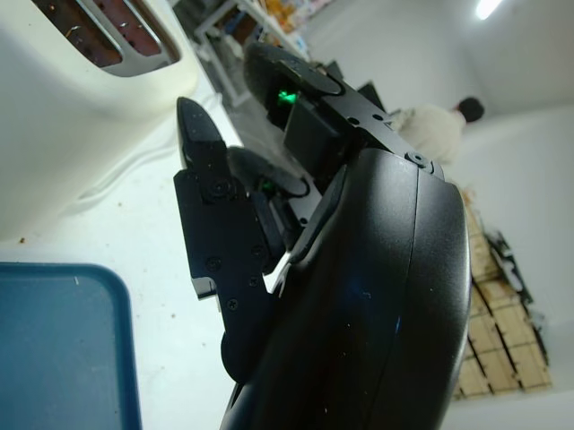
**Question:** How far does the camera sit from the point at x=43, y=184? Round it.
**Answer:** 15 cm.

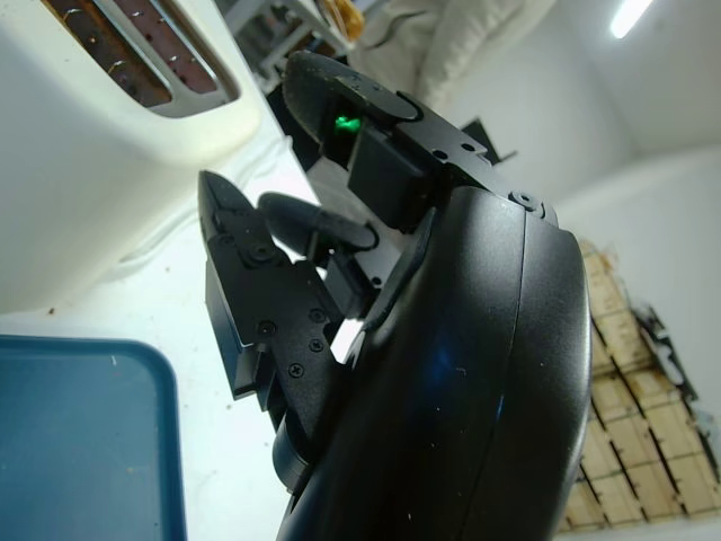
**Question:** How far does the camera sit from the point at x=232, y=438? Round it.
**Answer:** 28 cm.

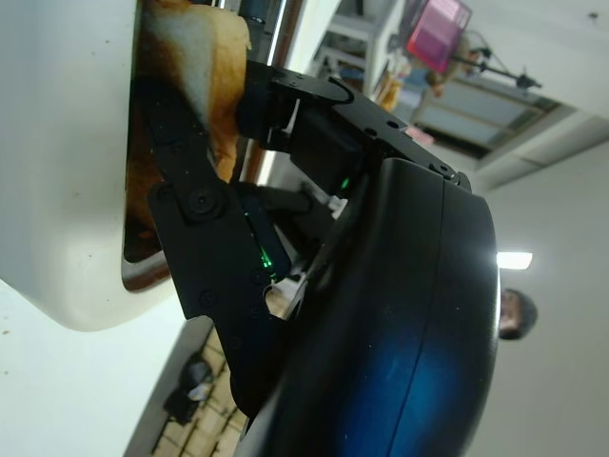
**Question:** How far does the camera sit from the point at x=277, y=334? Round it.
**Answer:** 7 cm.

